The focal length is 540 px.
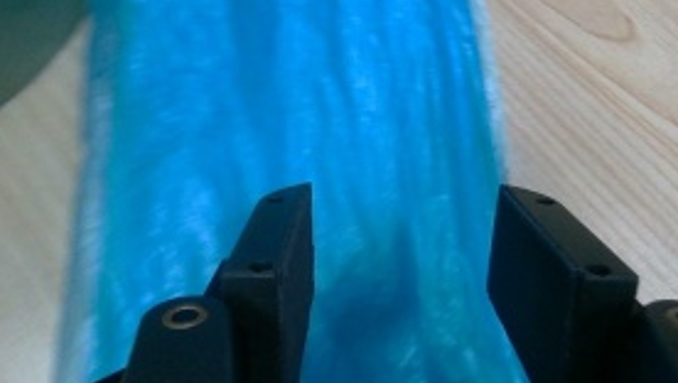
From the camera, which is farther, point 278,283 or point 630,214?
point 630,214

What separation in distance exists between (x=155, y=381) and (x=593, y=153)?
5.06 inches

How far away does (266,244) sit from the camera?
8.0 cm

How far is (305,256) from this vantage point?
9.4cm

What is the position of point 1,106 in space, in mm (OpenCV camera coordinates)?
(-88, -22, 140)

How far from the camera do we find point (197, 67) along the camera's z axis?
0.145 meters

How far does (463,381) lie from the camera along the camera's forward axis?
124 mm

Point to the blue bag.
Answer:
(347, 133)

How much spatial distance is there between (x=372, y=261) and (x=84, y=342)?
70mm

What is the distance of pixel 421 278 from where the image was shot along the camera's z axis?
5.13 inches

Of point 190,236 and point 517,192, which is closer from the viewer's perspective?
point 517,192

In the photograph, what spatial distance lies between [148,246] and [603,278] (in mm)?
102

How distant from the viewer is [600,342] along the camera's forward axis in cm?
7.1

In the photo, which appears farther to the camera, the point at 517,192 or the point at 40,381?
the point at 40,381

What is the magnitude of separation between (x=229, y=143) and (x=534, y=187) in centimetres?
8.0

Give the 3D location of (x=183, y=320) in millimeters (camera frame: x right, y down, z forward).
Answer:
(-20, 16, 68)

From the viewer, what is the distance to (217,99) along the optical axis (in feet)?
0.464

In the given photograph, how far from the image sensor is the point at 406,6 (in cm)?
15.3
